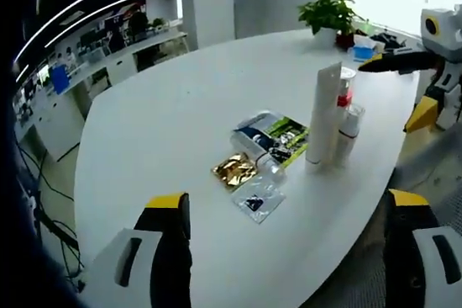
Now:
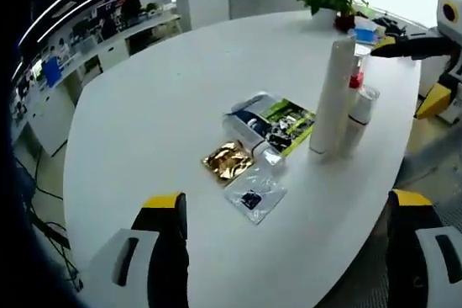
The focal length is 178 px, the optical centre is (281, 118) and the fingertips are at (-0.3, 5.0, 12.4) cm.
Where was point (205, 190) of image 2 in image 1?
[214, 195]
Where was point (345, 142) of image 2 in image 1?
[337, 153]
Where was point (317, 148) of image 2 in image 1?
[312, 159]
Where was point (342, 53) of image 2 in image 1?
[327, 78]
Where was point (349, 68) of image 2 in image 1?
[336, 90]
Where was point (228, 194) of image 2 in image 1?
[234, 198]
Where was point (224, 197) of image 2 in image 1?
[231, 201]
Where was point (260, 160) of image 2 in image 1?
[263, 170]
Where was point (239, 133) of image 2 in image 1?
[245, 147]
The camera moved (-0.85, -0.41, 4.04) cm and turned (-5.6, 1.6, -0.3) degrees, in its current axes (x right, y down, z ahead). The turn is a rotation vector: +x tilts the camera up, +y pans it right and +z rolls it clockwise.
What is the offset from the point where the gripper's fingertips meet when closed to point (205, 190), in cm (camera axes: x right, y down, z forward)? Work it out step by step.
In image 1: (214, 195)
Lens distortion: too large to triangulate
Depth by eye ≈ 22.2 cm
Right of the camera ≈ -10.9 cm
Down from the camera ≈ 10.2 cm
Offset = (right, down, depth) − fingertips = (-10.9, 10.2, 22.2) − (-0.3, 5.0, 12.4) = (-10.6, 5.2, 9.8) cm
Would the fingertips close on that exact spot? no
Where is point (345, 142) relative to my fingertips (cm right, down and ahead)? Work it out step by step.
In image 1: (337, 153)
Lens distortion: too large to triangulate
Depth by eye ≈ 24.9 cm
Right of the camera ≈ 9.4 cm
Down from the camera ≈ 3.5 cm
Offset = (right, down, depth) − fingertips = (9.4, 3.5, 24.9) − (-0.3, 5.0, 12.4) = (9.7, -1.5, 12.5) cm
Would the fingertips close on that exact spot? no
